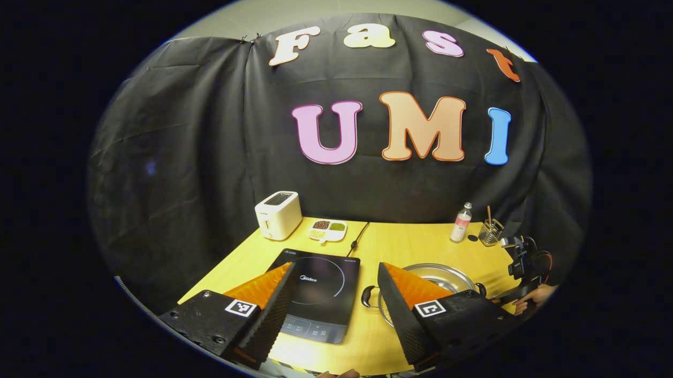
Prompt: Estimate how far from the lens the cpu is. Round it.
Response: This photo doesn't show any cpu.

Prompt: How far off is the point at (341, 69) from whoever took this picture? Round it.
Response: roughly 0.54 m

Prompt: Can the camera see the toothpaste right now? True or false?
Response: false

Prompt: Please report the distance between the lens and the point at (405, 156). Round it.
Response: roughly 0.61 m

Prompt: The cooktop is how far from the camera? Round it.
Response: roughly 0.34 m

